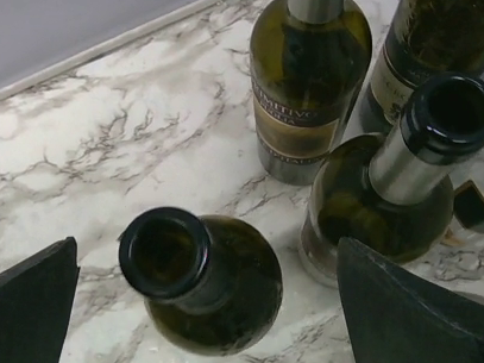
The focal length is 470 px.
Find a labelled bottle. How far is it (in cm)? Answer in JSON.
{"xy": [382, 193], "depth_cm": 20.8}
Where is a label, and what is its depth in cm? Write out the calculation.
Position in the image: (297, 136)
Opposite edges: (254, 115), (333, 140)
Size in pixels = sqrt((333 - 254)^2 + (140 - 115)^2) = 83 px
True size: about 5.9 cm
Distance from the camera = focal length * true size / size in pixels = 470 * 5.9 / 83 = 33.4 cm
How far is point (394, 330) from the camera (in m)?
0.098
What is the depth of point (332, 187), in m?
0.240
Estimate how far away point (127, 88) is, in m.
0.496
